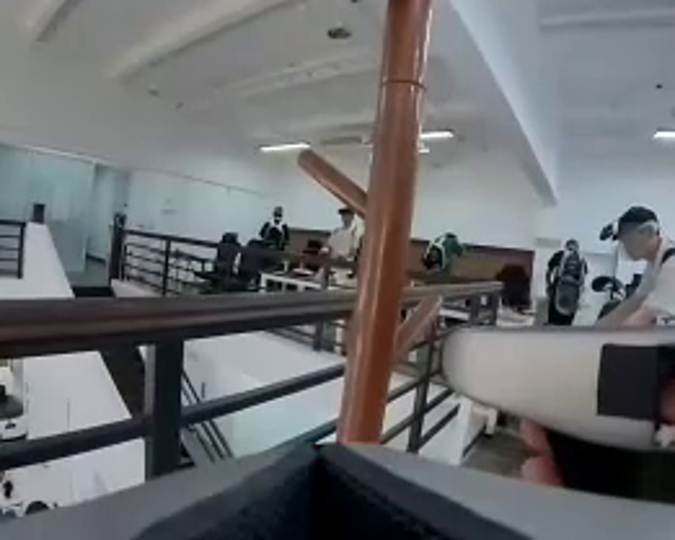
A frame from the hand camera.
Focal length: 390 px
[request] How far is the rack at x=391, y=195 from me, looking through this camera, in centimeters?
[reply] 27.2 centimeters.
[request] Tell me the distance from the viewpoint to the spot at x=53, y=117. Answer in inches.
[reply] 176.9 inches.
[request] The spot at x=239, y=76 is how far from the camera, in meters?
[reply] 5.127 meters.
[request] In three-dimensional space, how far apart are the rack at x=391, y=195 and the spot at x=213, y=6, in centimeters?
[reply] 465.5 centimeters.
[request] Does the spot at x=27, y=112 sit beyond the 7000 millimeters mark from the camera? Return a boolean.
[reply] False
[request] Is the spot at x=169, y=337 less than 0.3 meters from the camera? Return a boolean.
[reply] False
